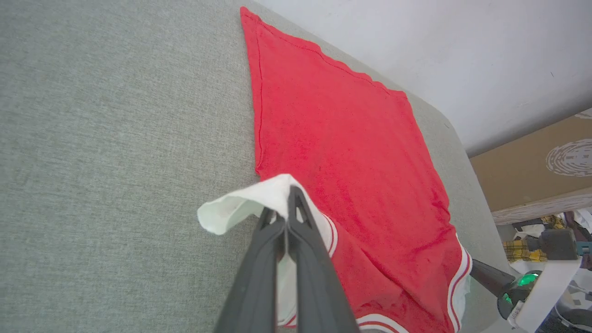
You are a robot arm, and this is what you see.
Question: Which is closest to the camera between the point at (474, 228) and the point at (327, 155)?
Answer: the point at (327, 155)

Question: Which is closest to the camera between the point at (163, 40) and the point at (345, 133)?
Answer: the point at (163, 40)

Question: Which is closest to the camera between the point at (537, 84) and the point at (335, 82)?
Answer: the point at (335, 82)

